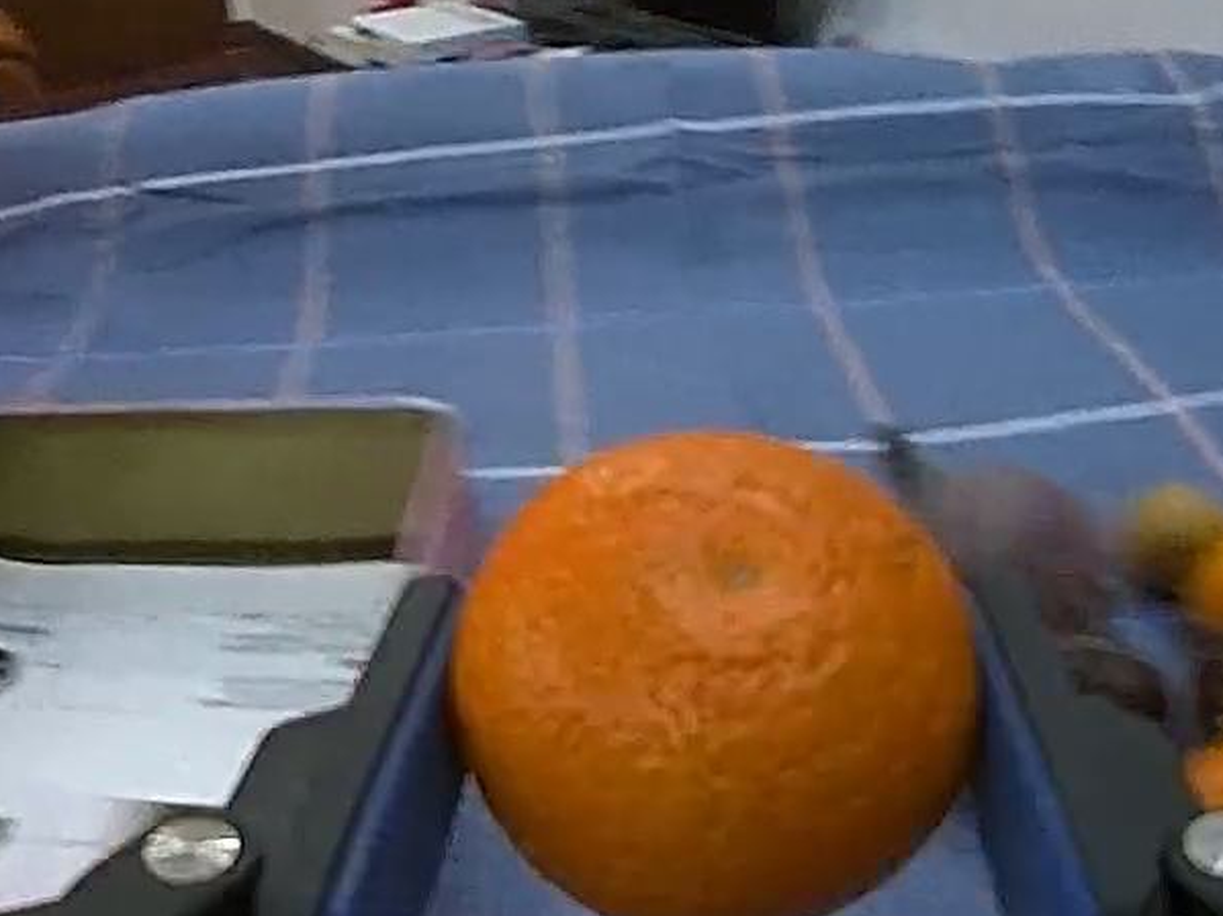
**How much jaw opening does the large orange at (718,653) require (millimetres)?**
Around 43 millimetres

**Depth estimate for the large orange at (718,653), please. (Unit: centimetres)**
Around 9.3 centimetres

